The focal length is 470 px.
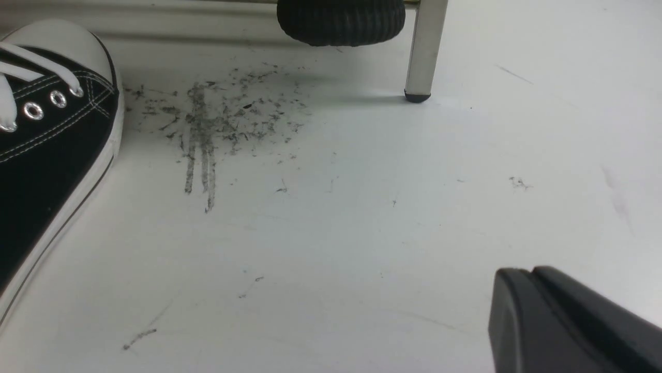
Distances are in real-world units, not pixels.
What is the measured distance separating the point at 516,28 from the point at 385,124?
0.243m

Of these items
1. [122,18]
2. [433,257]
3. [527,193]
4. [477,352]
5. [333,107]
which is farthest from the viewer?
[122,18]

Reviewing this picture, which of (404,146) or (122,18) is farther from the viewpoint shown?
(122,18)

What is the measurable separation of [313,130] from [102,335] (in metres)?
0.198

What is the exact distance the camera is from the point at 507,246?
281 mm

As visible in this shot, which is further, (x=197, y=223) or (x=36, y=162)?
(x=197, y=223)

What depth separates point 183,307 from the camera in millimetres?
239

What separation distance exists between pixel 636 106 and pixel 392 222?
0.877 ft

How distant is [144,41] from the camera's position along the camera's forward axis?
43.8cm

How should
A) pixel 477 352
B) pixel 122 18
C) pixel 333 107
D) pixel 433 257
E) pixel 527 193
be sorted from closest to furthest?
pixel 477 352 < pixel 433 257 < pixel 527 193 < pixel 333 107 < pixel 122 18

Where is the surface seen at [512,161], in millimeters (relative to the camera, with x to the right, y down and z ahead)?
(131, -21, 340)

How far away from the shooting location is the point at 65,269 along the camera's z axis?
0.826 ft

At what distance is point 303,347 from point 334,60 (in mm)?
287

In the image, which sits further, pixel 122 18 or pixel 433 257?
pixel 122 18

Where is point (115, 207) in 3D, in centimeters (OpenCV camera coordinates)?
(-13.1, 1.0, 28.6)

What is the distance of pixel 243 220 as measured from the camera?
0.284 m

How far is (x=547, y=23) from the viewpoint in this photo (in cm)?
51.9

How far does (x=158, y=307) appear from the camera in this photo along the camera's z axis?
238 mm

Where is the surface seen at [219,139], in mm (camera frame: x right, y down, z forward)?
(-82, -37, 341)

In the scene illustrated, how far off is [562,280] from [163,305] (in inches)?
7.64

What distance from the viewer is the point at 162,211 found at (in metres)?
0.286

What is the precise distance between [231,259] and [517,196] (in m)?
0.190

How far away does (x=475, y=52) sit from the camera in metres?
0.461
